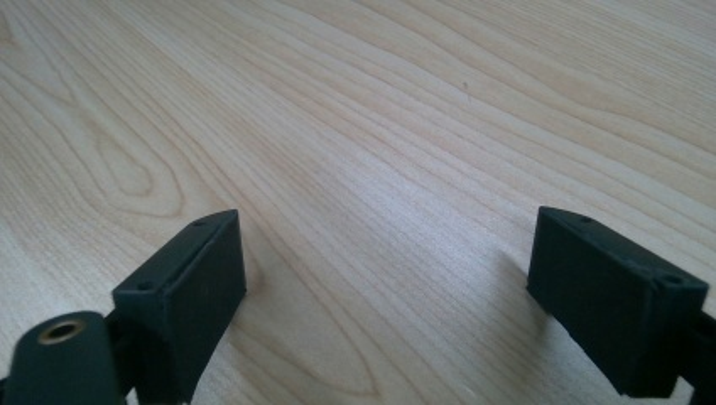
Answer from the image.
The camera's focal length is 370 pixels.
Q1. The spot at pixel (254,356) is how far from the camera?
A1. about 95 mm

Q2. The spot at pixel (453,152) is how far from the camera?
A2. about 126 mm

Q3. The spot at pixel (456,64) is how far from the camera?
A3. about 146 mm

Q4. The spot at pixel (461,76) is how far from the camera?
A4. about 143 mm

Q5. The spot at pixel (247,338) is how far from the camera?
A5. about 97 mm

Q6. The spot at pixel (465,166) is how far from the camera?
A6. about 123 mm

